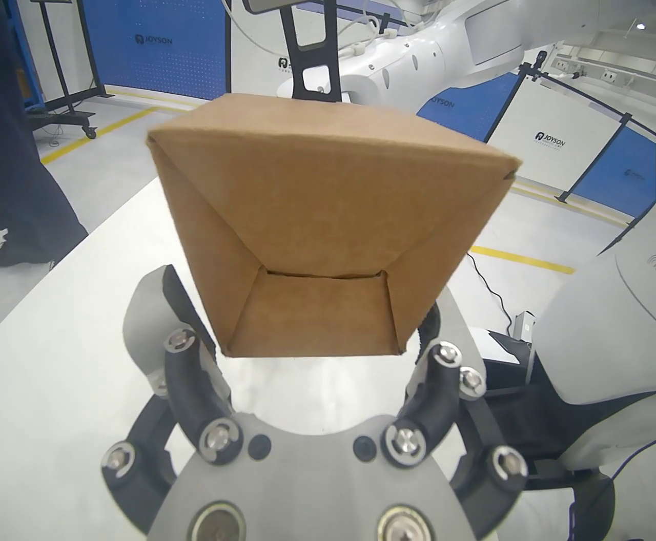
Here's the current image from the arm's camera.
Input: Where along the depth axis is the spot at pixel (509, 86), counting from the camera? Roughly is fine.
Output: Its depth is about 233 centimeters.
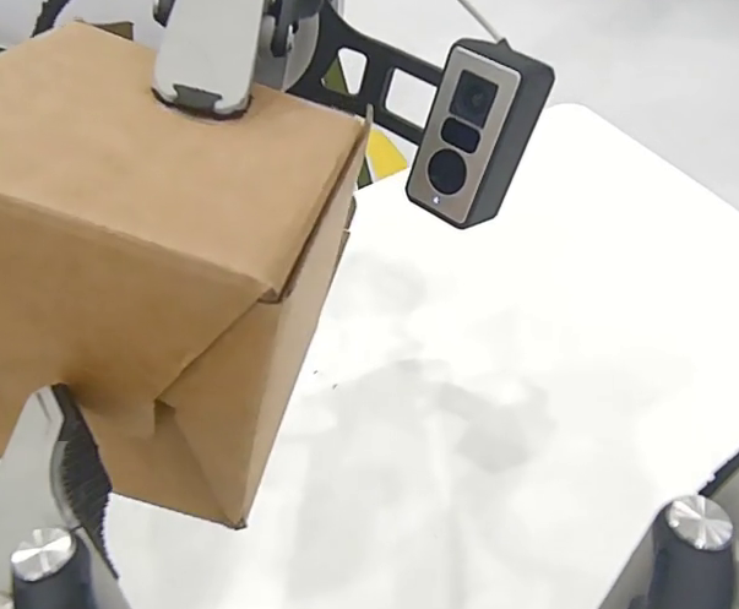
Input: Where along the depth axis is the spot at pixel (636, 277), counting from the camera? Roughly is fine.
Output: Its depth is about 44 centimeters.
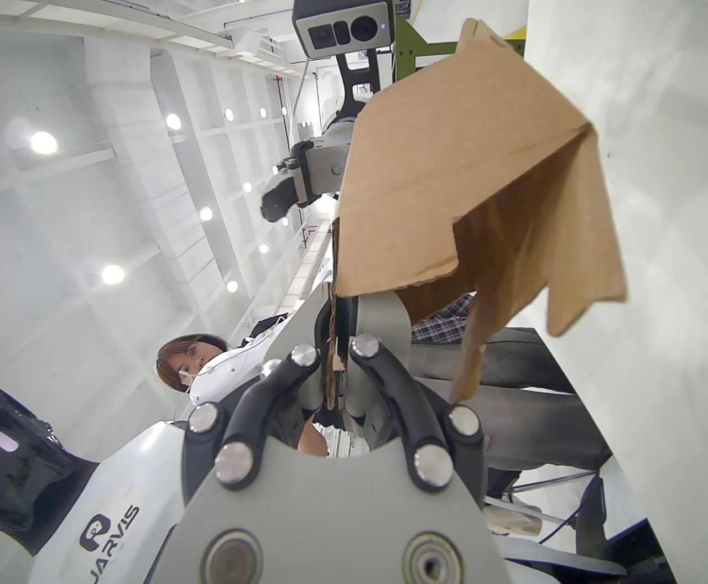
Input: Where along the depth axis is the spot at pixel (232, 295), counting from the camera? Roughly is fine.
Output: Its depth is about 518 centimeters.
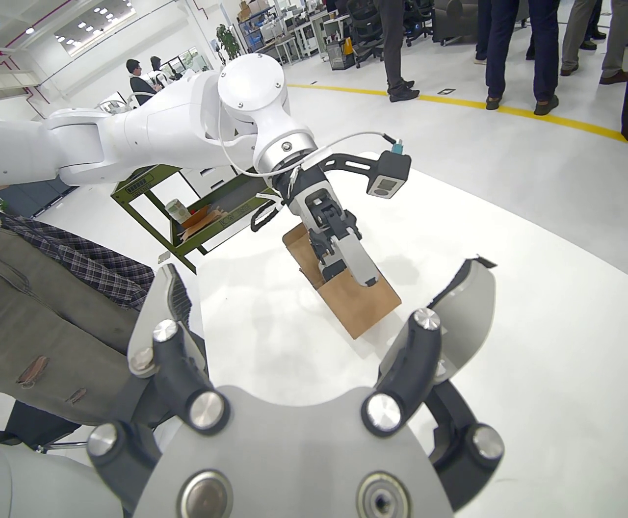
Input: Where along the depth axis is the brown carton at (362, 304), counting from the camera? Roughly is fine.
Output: Its depth is about 28 centimeters.
